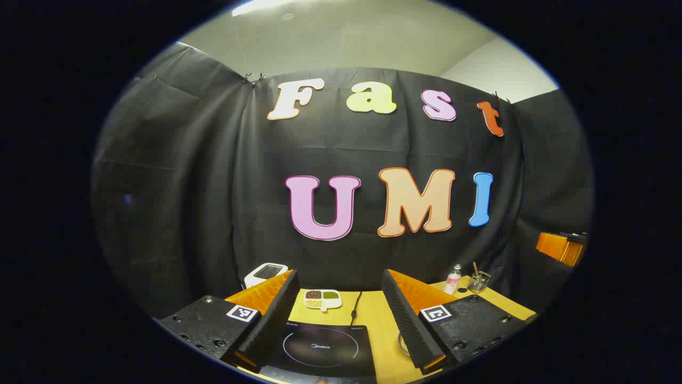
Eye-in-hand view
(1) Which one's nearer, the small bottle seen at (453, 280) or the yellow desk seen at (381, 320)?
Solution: The yellow desk.
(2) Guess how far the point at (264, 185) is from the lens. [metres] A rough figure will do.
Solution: 0.68 metres.
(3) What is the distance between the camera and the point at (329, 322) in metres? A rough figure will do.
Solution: 0.43 metres.
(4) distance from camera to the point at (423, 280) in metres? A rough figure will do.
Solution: 0.64 metres.
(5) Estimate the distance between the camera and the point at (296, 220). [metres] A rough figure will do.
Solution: 0.66 metres.
